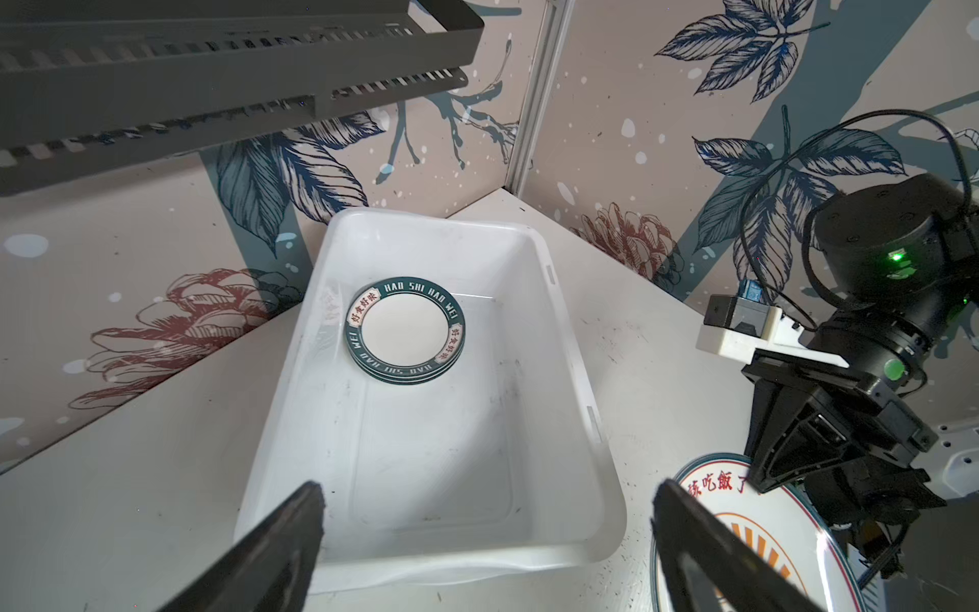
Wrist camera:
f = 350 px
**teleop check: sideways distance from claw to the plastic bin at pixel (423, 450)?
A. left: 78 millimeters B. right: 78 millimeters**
A

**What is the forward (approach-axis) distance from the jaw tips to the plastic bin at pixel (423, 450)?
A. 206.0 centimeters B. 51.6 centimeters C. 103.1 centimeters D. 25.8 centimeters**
D

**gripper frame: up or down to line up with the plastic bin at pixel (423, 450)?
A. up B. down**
B

